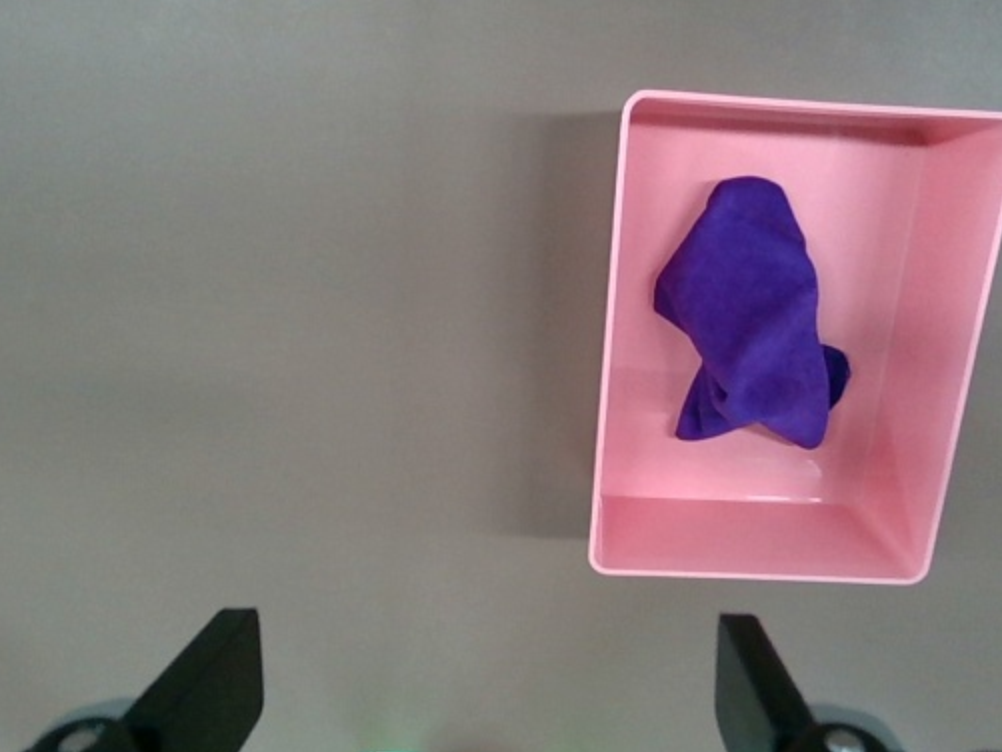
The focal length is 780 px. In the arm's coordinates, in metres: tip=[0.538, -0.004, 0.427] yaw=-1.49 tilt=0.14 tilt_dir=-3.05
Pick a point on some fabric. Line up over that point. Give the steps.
Fabric: at (737, 287)
Going straight down, the gripper lands at: (526, 283)
Gap right in the image ≈ 0.148 m
Gap up in the image ≈ 0.000 m
Image right, in the arm's axes = (cos(yaw), sin(yaw)) = (cos(-1.49), sin(-1.49)) = (0.081, -0.997)
Image up, in the arm's axes = (-sin(yaw), cos(yaw)) = (0.997, 0.081)
Move = gap right × image right + gap up × image up = 0.148 × (0.081, -0.997) + 0.000 × (0.997, 0.081) = (0.012, -0.148) m
Goal = tip + move = (0.538, -0.004) + (0.012, -0.148) = (0.550, -0.152) m
Length of the move = √(0.012² + (-0.148)²) = 0.148 m
Lined up already (within 0.02 m)? 0.148 ≥ 0.02, so no
